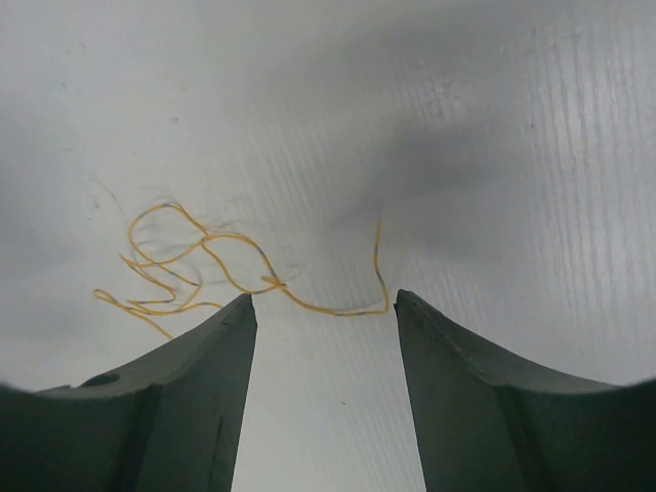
Need the closer of the spot at pixel <397, 39> and the spot at pixel <214, 76> to the camera. Format: JSON
=> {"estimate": "spot at pixel <397, 39>"}
Could you estimate how far the spot at pixel <78, 368> is from the camera? [meters] Format: JSON
=> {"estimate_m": 0.312}
Tell me: the spot at pixel <60, 219> or the spot at pixel <536, 220>, which is nearer the camera? Format: JSON
=> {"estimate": "spot at pixel <536, 220>"}
Does the gap between the lens and the spot at pixel <269, 36> exceed 0.093 m? Format: JSON
=> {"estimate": true}
